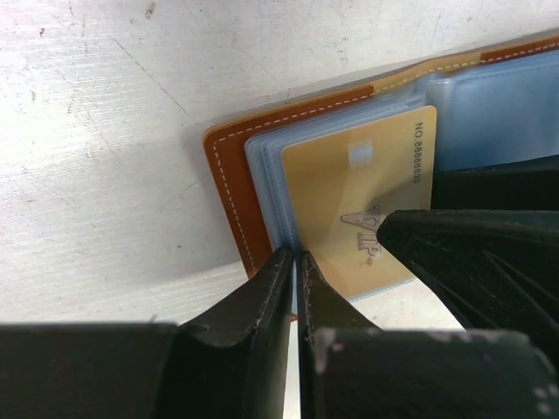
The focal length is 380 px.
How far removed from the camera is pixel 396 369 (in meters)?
0.029

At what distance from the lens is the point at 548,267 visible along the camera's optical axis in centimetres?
9.3

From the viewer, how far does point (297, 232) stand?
13.9 cm

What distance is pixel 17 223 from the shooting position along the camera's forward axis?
122 millimetres

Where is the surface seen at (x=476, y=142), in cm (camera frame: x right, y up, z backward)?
(7.5, 2.5, -13.8)

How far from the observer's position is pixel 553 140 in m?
0.143

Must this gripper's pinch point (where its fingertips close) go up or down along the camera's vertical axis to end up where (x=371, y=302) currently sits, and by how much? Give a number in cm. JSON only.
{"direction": "down", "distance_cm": 3.0}

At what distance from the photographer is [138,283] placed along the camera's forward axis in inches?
5.78

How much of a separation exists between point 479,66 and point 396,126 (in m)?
0.041

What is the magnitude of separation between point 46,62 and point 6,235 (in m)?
0.057

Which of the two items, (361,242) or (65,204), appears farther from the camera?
(361,242)

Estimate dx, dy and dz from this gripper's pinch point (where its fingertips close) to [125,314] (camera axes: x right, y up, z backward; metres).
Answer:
(-0.067, -0.023, -0.004)

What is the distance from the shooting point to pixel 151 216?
0.133m

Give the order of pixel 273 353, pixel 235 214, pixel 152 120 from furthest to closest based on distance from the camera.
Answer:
pixel 235 214, pixel 152 120, pixel 273 353

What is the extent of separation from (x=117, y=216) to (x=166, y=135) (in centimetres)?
3.3

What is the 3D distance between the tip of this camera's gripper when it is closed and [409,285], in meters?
0.083

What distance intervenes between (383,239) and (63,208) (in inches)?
4.15

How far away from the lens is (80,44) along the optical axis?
10.1 cm

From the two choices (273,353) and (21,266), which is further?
(21,266)

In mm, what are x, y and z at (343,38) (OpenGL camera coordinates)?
(20, 54, -118)

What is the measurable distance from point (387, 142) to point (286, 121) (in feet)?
0.114

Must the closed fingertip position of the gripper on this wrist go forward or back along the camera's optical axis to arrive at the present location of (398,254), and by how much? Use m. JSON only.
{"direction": "back", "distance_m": 0.020}

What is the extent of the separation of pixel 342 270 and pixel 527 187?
7.5cm

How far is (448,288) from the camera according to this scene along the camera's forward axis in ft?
0.393

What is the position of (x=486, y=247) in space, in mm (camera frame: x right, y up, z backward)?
(60, -11, -105)

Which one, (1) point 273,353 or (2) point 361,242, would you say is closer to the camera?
(1) point 273,353

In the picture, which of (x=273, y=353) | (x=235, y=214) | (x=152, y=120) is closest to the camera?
(x=273, y=353)
